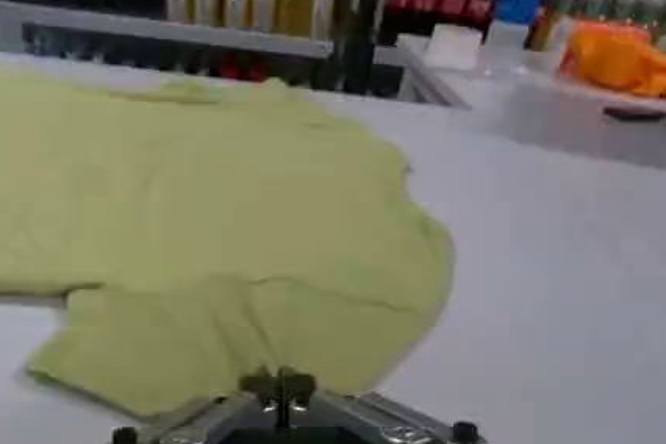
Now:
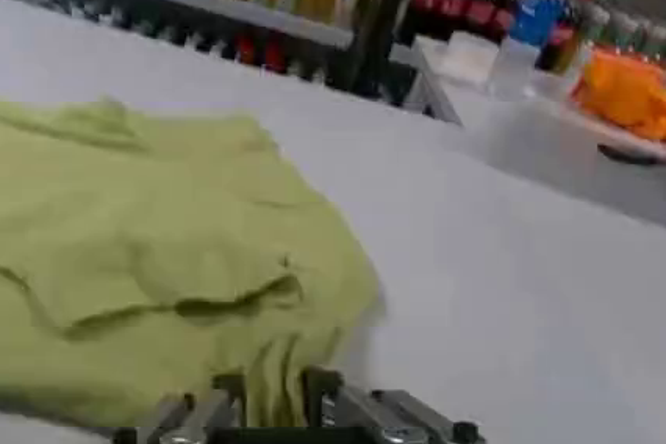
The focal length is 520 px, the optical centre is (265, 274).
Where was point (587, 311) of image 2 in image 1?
[651, 262]
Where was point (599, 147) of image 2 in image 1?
[604, 110]
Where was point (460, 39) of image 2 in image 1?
[442, 32]
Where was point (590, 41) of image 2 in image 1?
[563, 16]
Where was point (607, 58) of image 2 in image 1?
[591, 28]
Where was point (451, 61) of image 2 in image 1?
[437, 53]
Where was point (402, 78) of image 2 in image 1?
[386, 80]
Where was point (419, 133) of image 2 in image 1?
[433, 121]
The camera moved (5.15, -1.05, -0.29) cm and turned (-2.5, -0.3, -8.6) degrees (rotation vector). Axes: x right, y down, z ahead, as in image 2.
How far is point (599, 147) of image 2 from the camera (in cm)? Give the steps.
In image 1: (604, 110)
Lens distortion: small
Without the rotation = (604, 110) rotated by (2.5, 0.3, 8.6) degrees = (635, 138)
Disparity in x = 635 − 599 = 36 px
Pixels from centre = 635 − 265 = 370 px
Depth = (focal length × move right − pixels from centre × move ahead) / disparity = (520 × 5.15 − 370 × (-0.29)) / 36 = (2678 − (-107.3)) / 36 = 2785.3 / 36 = 77.4 cm
